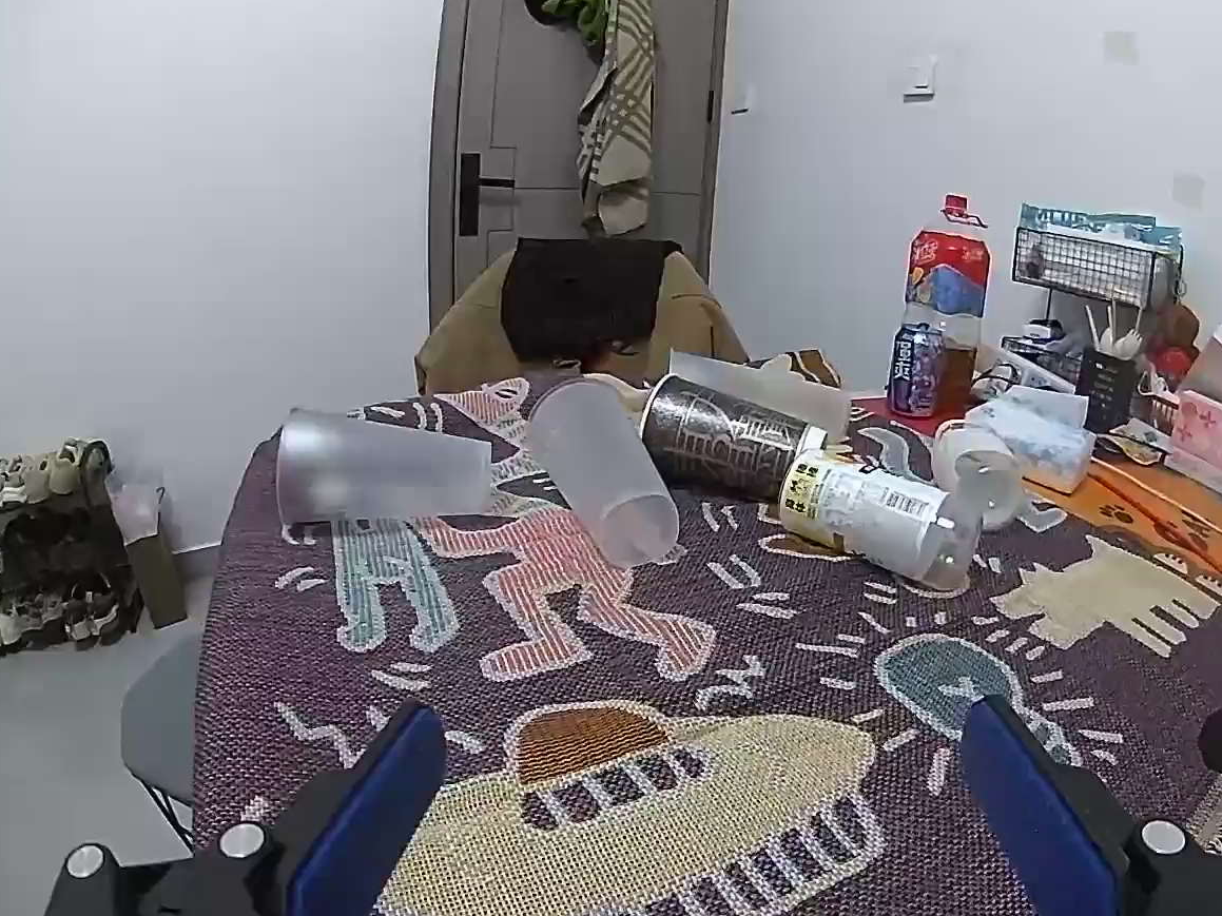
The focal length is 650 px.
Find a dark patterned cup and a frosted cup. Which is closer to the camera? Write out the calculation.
Dark patterned cup: pixel (732, 437), depth ≈ 48.8 cm
Frosted cup: pixel (381, 476), depth ≈ 41.8 cm
Compare the depths: 41.8 < 48.8
Closer to the camera: frosted cup
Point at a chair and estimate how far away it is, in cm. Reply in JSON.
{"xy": [469, 336], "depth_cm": 109.9}
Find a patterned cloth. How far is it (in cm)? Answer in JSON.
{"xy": [702, 901], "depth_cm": 20.7}
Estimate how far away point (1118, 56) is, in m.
0.739
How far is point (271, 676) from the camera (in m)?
0.260
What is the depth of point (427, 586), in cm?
37.5
